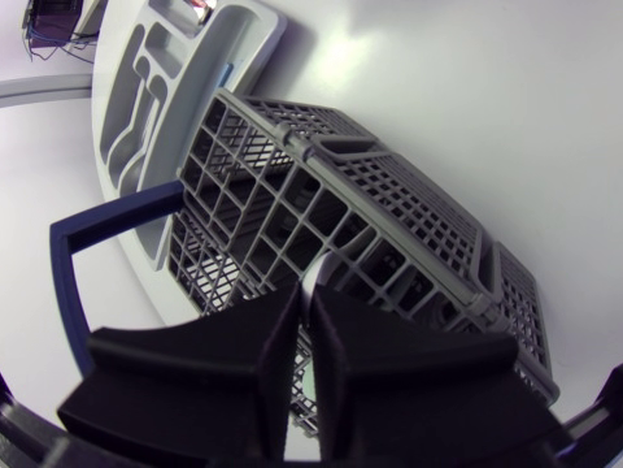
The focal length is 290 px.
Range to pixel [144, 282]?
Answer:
That's 569 millimeters.
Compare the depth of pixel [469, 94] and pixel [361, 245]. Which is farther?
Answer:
Pixel [469, 94] is more distant.
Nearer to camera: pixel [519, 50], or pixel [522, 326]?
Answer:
The nearer one is pixel [522, 326].
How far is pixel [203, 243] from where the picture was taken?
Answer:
About 165 millimeters from the camera.
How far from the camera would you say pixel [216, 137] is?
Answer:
I'd say 135 millimeters.
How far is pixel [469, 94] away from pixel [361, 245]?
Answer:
I get 141 millimeters.
